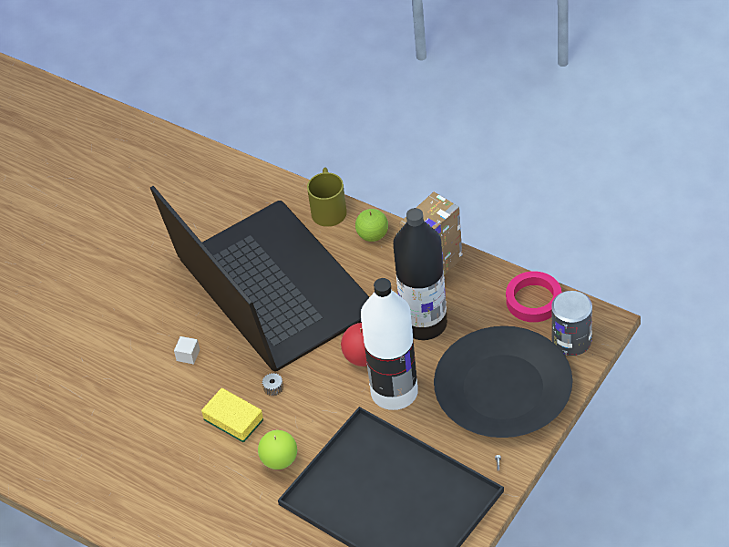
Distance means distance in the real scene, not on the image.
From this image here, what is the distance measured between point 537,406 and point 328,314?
1.473ft

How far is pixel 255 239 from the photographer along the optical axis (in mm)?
3902

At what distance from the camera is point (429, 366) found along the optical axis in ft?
12.087

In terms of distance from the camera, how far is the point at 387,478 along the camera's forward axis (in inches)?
138.90

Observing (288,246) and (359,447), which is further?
(288,246)

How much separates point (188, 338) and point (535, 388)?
661 mm

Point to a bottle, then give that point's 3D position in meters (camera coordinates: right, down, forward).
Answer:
[389, 347], at (0.044, 0.131, 3.482)

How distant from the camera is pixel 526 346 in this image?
3.680 metres

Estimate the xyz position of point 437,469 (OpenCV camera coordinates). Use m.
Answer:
(0.131, 0.352, 3.531)

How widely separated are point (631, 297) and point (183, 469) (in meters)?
1.528

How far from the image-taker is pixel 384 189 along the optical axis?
5.007 m

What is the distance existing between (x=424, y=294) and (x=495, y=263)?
0.261 meters

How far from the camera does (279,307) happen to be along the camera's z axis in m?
3.785

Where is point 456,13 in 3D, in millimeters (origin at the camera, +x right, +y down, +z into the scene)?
(251, -713, 5400)

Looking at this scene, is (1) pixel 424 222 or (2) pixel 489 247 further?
(2) pixel 489 247

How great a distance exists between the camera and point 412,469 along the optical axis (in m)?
3.535

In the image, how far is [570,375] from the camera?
361.6cm

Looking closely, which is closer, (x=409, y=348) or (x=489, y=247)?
(x=409, y=348)
